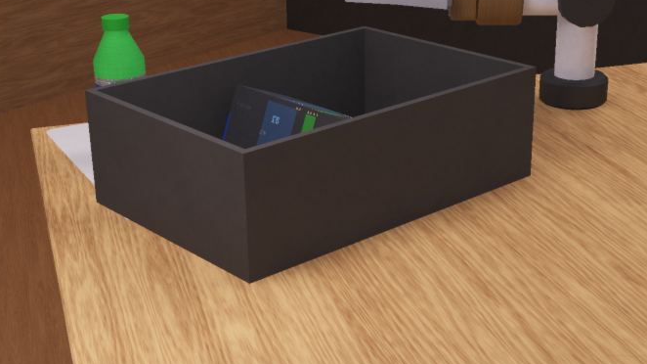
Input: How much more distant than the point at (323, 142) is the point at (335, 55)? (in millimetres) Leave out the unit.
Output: 328
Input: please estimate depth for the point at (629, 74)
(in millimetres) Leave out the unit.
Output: 1556
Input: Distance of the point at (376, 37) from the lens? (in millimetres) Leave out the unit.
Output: 1318
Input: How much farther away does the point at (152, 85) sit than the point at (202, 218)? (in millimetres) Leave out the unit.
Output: 151
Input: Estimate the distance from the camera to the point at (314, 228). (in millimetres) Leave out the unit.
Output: 1004
